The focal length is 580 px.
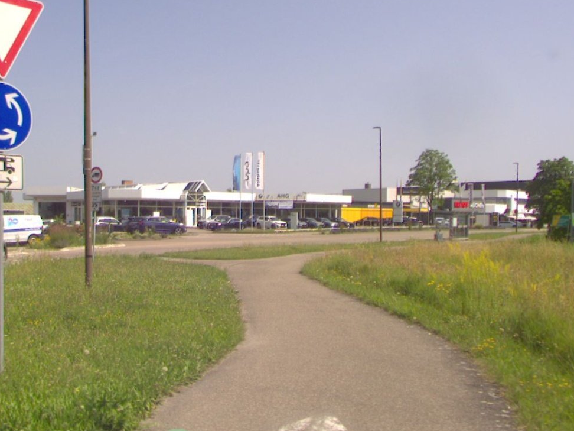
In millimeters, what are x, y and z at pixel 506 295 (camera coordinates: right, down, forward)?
(3488, 1264, 10166)

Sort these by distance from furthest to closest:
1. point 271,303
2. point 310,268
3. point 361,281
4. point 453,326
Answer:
point 310,268, point 361,281, point 271,303, point 453,326

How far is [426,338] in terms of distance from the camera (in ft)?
27.1

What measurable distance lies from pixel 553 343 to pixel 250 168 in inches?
2163

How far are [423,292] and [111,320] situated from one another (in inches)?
235

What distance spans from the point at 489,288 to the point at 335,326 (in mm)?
3821

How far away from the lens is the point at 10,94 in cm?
483

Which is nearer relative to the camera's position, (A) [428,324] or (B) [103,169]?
(A) [428,324]

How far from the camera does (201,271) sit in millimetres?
16999

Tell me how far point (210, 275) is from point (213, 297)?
3986 millimetres

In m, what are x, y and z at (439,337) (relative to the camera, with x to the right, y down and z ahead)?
(2.03, 1.61, 8.37)

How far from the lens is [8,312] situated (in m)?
7.49

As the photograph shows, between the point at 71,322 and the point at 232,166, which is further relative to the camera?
the point at 232,166

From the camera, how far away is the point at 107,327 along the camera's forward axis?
7.59 metres

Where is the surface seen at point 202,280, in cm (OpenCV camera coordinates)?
(-210, 155, 1424)

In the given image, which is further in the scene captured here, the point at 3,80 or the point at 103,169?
the point at 103,169

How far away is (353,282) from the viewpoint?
13.8 m

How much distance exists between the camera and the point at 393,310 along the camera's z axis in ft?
34.7

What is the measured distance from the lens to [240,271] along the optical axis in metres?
18.0

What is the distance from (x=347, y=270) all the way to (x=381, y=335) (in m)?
7.72

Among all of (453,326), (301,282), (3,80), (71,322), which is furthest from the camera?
(301,282)

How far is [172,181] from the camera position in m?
77.0

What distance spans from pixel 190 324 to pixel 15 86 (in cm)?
436
